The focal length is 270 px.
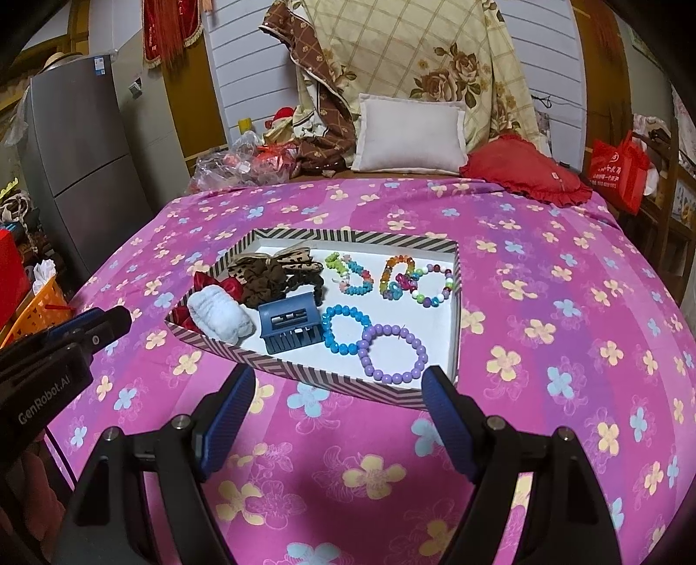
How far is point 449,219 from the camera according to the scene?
45.2 centimetres

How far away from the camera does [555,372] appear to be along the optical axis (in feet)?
0.641

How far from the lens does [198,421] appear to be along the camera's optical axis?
0.245ft

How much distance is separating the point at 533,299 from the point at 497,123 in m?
0.858

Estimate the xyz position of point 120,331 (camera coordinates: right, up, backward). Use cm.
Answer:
(-13.4, -2.1, -12.4)

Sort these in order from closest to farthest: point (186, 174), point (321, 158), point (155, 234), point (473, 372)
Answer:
point (473, 372), point (155, 234), point (321, 158), point (186, 174)

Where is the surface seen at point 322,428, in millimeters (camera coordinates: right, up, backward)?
(-11, -111, -207)

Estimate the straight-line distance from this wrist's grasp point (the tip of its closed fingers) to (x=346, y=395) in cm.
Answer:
11.3

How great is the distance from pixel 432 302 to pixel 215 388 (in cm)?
25.8

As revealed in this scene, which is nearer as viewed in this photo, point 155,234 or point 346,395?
point 346,395

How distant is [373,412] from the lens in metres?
0.213

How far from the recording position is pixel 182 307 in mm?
305

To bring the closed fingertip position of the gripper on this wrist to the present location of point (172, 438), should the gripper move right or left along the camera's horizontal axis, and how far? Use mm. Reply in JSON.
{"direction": "left", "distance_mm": 53}

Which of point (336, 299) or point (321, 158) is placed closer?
point (336, 299)

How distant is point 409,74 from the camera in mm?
717

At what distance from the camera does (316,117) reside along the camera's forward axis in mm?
858

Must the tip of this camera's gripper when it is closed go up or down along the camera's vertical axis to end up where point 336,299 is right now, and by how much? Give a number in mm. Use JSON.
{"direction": "up", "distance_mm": 34}

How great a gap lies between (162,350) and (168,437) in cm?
29.8

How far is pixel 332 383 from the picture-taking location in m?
0.216

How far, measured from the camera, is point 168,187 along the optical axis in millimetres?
1402

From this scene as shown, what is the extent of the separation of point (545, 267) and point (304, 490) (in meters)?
0.424

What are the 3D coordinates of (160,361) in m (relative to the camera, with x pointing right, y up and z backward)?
(-0.227, -0.084, -0.285)

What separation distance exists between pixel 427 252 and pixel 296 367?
0.241 meters

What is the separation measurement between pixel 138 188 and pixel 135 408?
145.3 centimetres

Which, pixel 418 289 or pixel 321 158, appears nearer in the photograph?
pixel 418 289

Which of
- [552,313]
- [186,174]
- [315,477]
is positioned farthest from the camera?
[186,174]

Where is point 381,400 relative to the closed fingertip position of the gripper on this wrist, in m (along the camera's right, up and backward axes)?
(0.038, -0.051, -0.083)
